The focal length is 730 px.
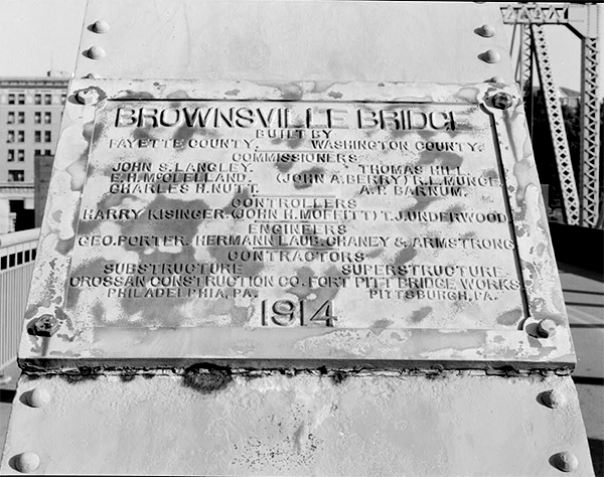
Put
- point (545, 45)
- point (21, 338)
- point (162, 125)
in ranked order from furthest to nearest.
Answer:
point (545, 45) > point (162, 125) > point (21, 338)

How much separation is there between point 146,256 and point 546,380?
1528 mm

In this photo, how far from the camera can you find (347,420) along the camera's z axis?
2.49m

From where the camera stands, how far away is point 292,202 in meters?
2.90

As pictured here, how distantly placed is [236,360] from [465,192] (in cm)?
116

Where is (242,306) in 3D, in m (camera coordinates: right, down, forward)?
(-0.22, 0.25, 2.65)

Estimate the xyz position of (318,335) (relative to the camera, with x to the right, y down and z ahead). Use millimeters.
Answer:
(60, 349, 2607)

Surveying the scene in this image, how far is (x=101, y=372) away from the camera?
8.40 ft

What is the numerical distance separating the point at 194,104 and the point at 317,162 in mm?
612

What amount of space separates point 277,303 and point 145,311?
478mm

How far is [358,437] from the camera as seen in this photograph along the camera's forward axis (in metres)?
2.45

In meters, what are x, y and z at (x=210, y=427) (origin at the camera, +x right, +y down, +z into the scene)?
(-0.31, 0.64, 2.46)

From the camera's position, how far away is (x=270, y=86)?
3.21 m

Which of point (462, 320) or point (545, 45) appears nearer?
point (462, 320)

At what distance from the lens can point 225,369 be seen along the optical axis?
2.58 m

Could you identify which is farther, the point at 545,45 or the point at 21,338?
the point at 545,45

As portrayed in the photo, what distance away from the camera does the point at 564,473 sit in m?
2.39

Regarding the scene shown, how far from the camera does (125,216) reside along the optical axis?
2.84m

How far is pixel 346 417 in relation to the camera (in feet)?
8.18

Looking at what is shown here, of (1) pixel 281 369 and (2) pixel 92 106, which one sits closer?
(1) pixel 281 369

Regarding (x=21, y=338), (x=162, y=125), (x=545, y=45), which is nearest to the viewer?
(x=21, y=338)

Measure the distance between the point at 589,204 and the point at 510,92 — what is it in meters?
17.5

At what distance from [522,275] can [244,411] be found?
1165 millimetres
